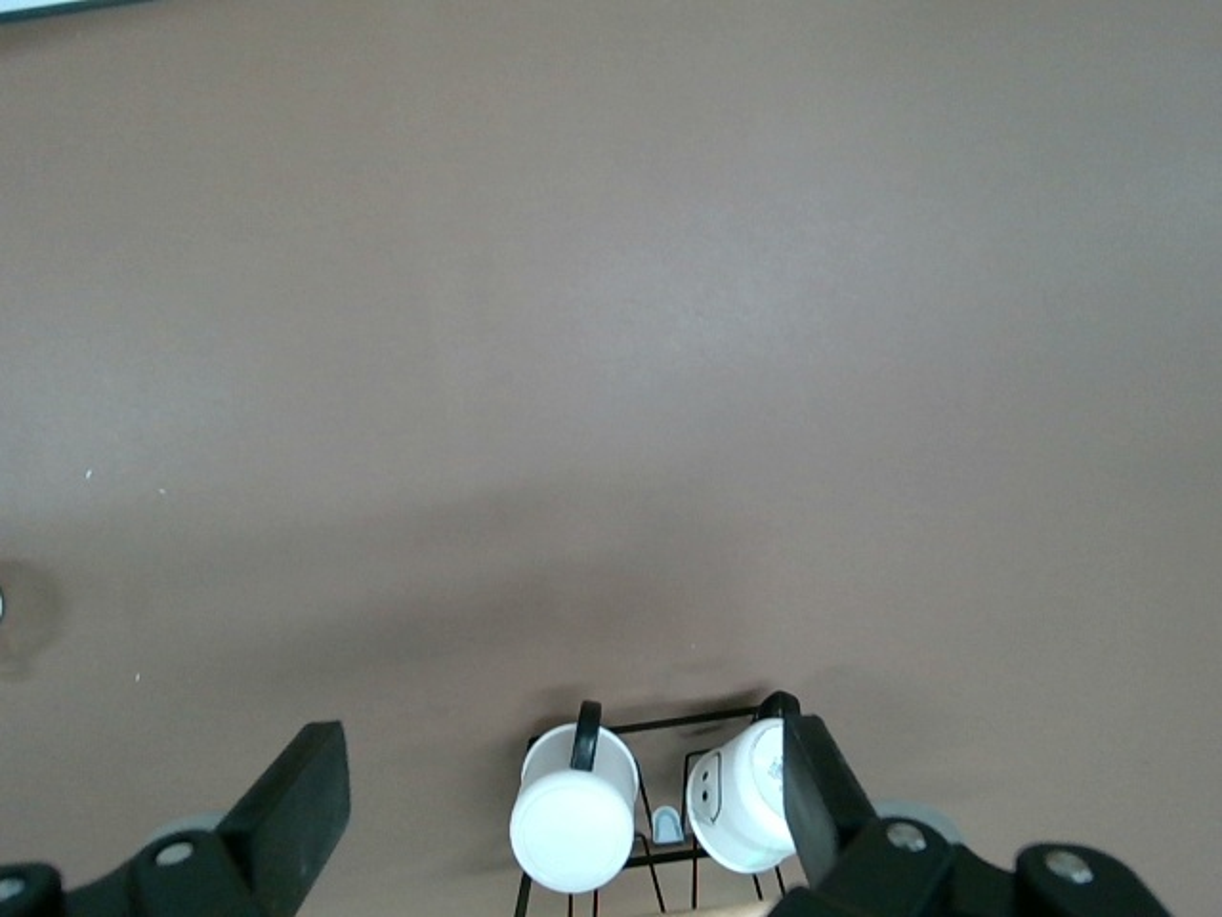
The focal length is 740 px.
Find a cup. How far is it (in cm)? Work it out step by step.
Position in the image: (569, 826)
Edge pixels: (522, 785), (632, 809)
Size in pixels = sqrt((632 - 522)^2 + (809 - 785)^2) = 113 px
Physical size ≈ 7.9 cm
Distance from the camera = focal length * physical size / size in pixels = 740 * 7.9 / 113 = 51.7 cm
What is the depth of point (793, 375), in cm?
62.3
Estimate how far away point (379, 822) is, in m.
0.67
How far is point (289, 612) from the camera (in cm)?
64.8
